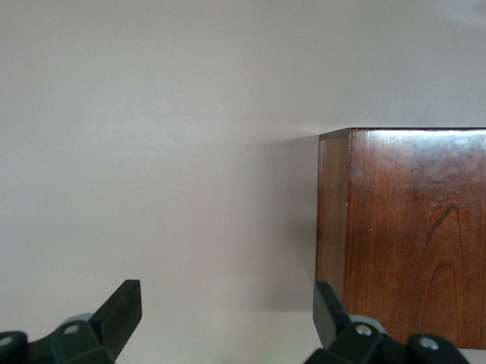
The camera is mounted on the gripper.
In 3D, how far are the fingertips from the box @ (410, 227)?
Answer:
0.377 meters
